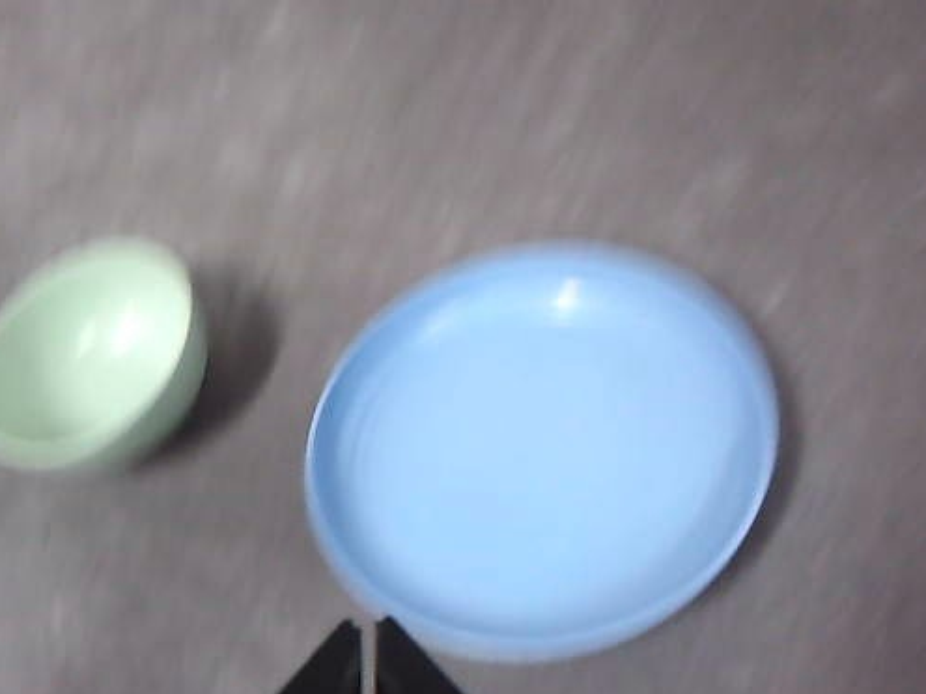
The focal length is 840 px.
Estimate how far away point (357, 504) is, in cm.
39.7
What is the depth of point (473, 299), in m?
0.43
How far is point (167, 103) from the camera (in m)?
0.61
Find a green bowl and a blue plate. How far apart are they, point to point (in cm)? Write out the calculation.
Green bowl: at (88, 355), depth ≈ 50.6 cm
Blue plate: at (544, 448), depth ≈ 38.5 cm
Offset across the image ≈ 25.4 cm
Depth offset = 50.6 − 38.5 = 12.1 cm
Straight-line distance = √(offset across the image² + depth offset²) = √(25.4² + 12.1²) = 28.1 cm
